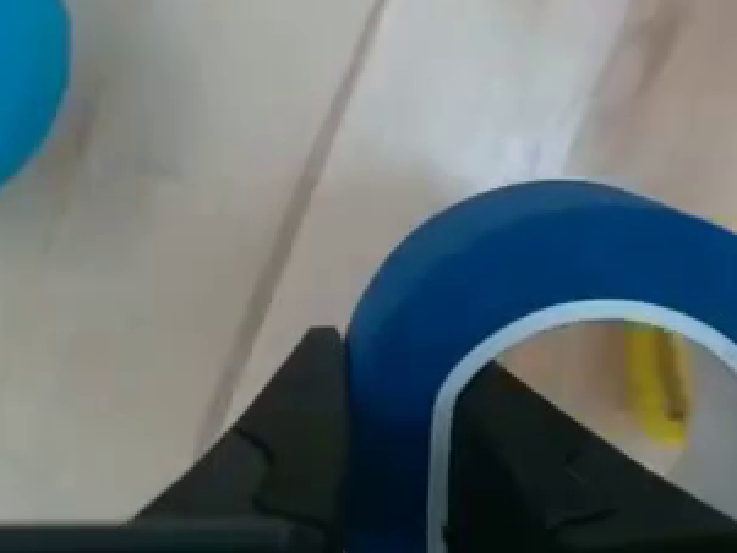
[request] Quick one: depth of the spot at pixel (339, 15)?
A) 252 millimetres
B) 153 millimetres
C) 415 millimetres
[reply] B
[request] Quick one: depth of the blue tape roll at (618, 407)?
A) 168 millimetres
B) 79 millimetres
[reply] A
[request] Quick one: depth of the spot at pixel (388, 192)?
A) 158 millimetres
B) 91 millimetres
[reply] A
